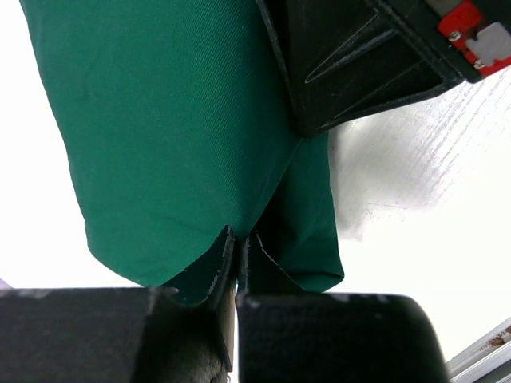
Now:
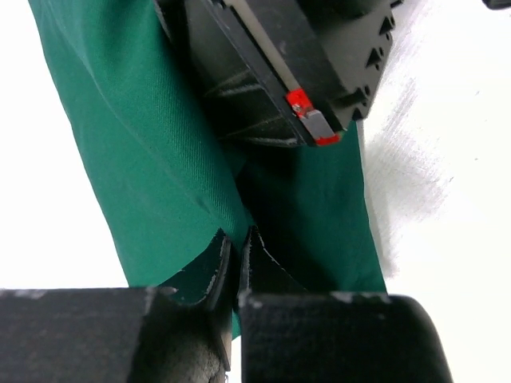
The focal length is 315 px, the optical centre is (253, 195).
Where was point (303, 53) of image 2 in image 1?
moved
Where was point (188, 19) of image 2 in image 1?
moved
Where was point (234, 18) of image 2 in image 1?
moved
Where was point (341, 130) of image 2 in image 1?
moved
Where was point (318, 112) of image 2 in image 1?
moved
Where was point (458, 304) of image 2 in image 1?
[425, 234]
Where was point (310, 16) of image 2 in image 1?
moved
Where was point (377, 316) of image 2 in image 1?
on the gripper
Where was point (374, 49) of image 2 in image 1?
moved
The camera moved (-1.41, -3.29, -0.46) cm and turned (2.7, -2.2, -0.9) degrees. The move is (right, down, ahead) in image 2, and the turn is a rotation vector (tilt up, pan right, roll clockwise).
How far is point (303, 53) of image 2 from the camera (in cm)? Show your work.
In image 1: it moved, so can't triangulate
Depth by eye ≈ 7.5 cm
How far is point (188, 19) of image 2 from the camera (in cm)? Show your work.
In image 1: it moved, so can't triangulate
Depth by eye ≈ 10.5 cm
